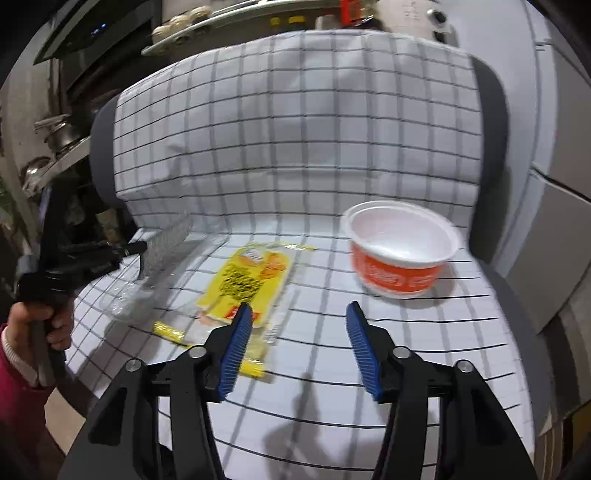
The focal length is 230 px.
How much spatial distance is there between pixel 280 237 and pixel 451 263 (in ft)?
0.913

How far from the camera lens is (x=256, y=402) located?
16.3 cm

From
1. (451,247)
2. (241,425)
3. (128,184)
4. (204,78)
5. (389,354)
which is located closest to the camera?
(389,354)

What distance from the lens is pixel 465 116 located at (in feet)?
0.733

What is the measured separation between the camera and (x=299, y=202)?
356 mm

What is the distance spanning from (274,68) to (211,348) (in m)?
0.353

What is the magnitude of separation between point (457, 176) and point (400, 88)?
0.154m

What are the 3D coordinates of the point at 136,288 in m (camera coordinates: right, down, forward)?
(-0.258, 0.059, 0.295)

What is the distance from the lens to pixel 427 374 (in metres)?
0.060

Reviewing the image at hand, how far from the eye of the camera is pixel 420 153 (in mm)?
270

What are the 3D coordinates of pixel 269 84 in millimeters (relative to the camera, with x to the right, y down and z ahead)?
(-40, -243, 263)

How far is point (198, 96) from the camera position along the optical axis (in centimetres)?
27.7

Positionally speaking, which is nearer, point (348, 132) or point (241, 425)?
point (241, 425)

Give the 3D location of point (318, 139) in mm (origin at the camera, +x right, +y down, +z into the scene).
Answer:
(30, -160, 297)

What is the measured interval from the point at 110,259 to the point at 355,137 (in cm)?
33.3

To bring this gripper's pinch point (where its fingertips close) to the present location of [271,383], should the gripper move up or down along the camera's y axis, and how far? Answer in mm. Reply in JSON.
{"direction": "down", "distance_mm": 81}

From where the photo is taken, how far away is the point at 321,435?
13.7 cm

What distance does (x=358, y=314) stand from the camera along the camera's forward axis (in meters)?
0.104

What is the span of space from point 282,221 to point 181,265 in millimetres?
181

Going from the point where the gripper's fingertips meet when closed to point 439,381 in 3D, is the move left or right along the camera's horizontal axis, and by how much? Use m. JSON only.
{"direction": "right", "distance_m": 0.049}

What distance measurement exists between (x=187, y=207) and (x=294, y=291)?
0.872 ft

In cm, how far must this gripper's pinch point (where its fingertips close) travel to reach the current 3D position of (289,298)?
13.3

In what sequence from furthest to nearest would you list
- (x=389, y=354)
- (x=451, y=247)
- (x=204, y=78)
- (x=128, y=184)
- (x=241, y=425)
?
(x=128, y=184) > (x=204, y=78) > (x=451, y=247) > (x=241, y=425) > (x=389, y=354)

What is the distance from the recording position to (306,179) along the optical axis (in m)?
0.333

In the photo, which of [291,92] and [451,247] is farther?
[291,92]

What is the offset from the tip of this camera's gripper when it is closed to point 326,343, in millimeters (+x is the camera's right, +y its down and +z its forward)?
(27, 54, 82)

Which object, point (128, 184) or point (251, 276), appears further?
point (128, 184)
